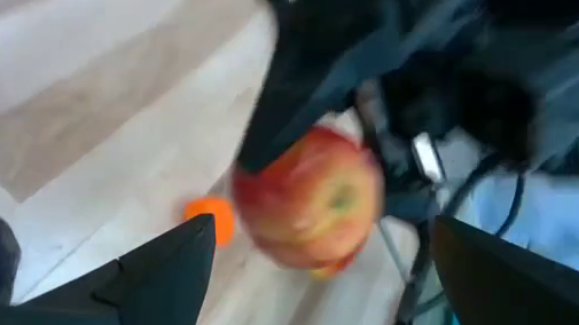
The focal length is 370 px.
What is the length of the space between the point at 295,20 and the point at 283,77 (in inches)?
1.17

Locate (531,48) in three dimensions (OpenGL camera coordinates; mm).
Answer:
(104, 49, -160)

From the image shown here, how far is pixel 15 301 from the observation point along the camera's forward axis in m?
0.21

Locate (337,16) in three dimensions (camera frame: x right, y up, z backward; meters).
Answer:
(0.019, 0.058, -0.148)

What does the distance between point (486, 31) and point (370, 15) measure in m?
0.07

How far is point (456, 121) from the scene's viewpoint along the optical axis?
0.611 ft

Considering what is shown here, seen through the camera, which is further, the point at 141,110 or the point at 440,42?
the point at 141,110

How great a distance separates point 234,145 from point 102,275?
11.18 inches

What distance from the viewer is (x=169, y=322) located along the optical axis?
3.01 inches

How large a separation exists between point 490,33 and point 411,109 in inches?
1.93

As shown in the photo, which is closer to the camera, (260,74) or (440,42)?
(440,42)

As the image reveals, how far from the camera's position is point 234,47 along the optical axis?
0.36 meters

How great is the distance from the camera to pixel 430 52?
168 millimetres

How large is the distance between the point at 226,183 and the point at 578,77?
262 mm

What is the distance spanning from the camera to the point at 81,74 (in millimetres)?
247

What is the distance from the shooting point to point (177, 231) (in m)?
0.09

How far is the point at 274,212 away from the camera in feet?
0.47

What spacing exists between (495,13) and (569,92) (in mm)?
68

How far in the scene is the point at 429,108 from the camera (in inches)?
7.12

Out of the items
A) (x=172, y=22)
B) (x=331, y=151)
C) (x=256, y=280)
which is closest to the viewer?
(x=331, y=151)

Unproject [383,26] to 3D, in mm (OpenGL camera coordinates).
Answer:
(34, 50, -136)

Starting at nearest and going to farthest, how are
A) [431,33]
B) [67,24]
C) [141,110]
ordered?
[431,33] < [67,24] < [141,110]

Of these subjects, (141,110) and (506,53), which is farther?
(141,110)
